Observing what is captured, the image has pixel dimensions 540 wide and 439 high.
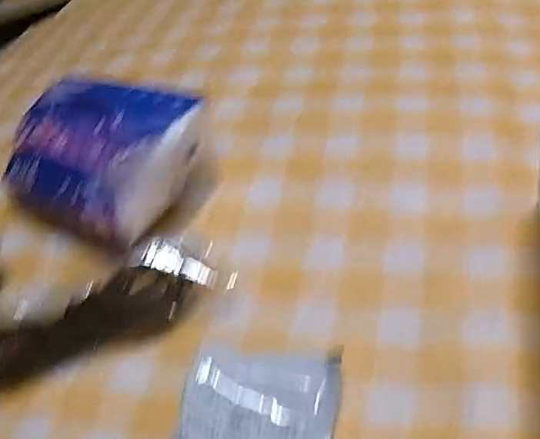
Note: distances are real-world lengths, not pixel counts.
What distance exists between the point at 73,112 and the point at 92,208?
0.067 m

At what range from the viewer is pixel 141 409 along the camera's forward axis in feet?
0.769

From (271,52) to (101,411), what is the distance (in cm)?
28.7

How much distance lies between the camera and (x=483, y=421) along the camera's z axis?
20.0 centimetres

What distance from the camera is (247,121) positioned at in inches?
14.23

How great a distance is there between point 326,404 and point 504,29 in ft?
1.030

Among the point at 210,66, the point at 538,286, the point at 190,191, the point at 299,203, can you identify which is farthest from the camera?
the point at 210,66

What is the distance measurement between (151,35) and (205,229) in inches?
10.25

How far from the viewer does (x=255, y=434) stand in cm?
21.1

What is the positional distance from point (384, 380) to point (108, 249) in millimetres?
168

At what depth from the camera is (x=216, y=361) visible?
23.7 centimetres

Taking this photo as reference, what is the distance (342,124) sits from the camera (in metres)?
0.342

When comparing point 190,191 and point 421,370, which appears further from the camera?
point 190,191

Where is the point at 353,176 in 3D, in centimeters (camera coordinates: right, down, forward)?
(4.5, -2.4, 30.9)

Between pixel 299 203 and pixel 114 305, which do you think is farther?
pixel 299 203

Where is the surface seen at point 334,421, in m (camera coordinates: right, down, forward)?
(0.026, 0.078, 0.214)

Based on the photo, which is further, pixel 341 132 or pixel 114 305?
pixel 341 132

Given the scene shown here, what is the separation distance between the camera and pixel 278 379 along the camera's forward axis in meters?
0.228

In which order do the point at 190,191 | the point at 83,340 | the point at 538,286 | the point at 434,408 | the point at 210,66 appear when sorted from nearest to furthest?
the point at 434,408
the point at 538,286
the point at 83,340
the point at 190,191
the point at 210,66

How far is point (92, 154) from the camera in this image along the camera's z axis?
29.3 centimetres

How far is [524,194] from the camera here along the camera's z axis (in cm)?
27.8

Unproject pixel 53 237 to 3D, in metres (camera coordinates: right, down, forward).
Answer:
(-0.128, 0.008, 0.325)

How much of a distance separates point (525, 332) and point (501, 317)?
13 mm
